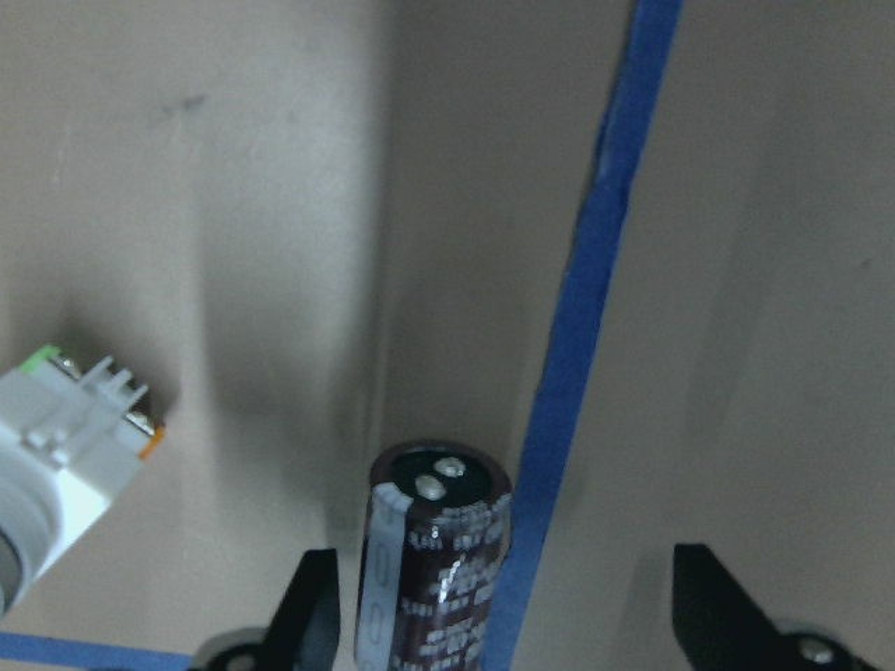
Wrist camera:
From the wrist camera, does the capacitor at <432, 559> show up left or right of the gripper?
left
